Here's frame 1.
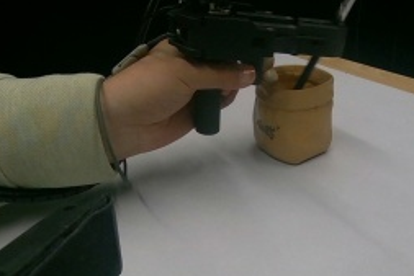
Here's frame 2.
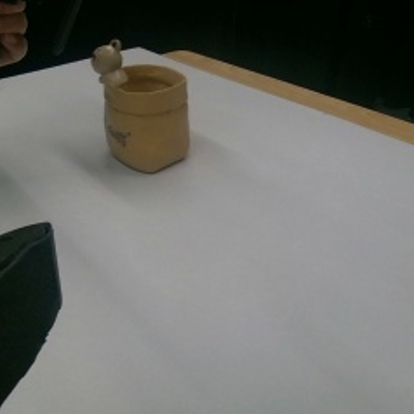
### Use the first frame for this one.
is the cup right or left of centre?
right

